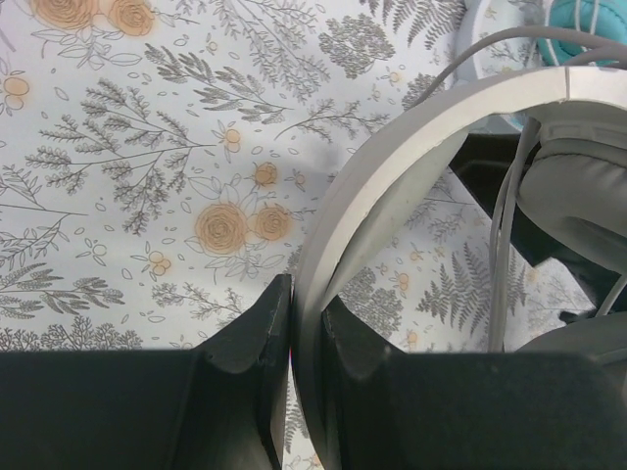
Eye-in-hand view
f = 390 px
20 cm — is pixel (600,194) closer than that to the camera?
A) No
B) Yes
B
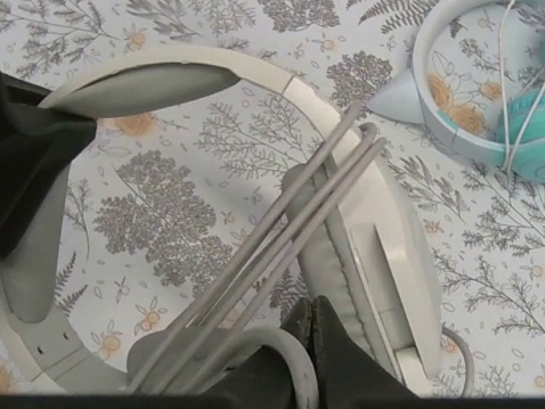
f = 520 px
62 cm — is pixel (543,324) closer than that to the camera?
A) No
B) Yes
B
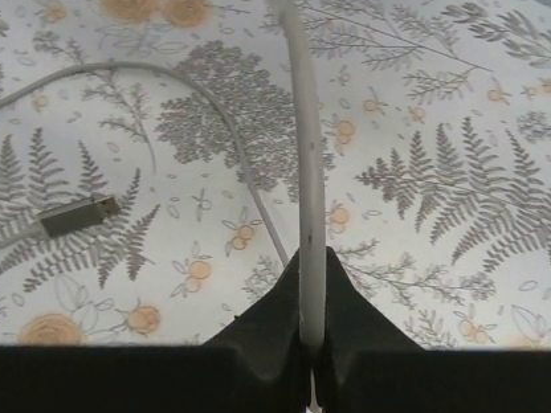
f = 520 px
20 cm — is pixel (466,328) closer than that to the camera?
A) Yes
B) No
B
